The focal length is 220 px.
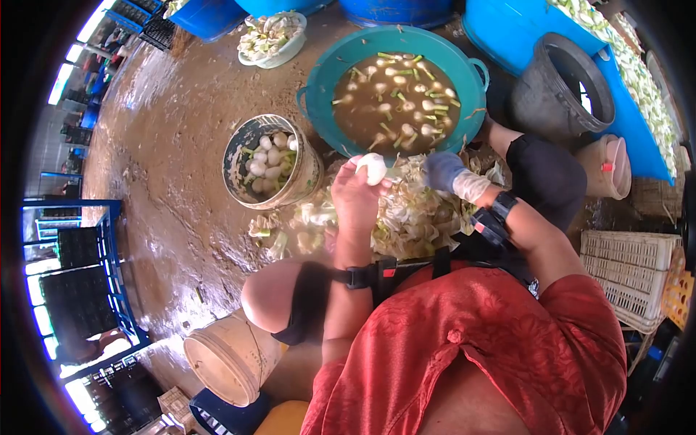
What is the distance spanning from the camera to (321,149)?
2.404 ft

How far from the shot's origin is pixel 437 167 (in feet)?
1.322

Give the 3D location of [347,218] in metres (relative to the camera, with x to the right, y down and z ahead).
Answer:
(-0.023, -0.004, 0.330)

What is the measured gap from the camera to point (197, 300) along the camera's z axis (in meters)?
0.802

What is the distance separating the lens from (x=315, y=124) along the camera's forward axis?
0.567 meters

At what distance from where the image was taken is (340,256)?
0.343m

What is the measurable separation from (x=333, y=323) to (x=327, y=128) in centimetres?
50.1

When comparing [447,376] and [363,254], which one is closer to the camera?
[447,376]

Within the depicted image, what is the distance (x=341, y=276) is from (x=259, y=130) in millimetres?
507

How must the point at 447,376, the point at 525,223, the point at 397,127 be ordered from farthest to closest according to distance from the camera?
the point at 397,127
the point at 525,223
the point at 447,376

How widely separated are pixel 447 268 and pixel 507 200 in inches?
6.31

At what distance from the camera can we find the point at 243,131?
53.5 centimetres

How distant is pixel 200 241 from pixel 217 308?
313 mm

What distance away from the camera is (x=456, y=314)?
0.738ft

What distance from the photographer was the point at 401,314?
0.861 feet

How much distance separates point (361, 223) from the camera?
0.340m

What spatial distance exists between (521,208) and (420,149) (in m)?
0.371

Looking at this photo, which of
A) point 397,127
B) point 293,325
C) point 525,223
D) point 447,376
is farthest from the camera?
point 397,127

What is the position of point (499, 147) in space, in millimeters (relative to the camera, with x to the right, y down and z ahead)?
(363, -194, 486)

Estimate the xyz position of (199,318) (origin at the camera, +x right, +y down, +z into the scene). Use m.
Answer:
(-0.827, 0.495, 0.815)

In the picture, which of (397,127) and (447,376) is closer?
(447,376)

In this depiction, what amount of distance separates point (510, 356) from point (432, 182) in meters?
0.346
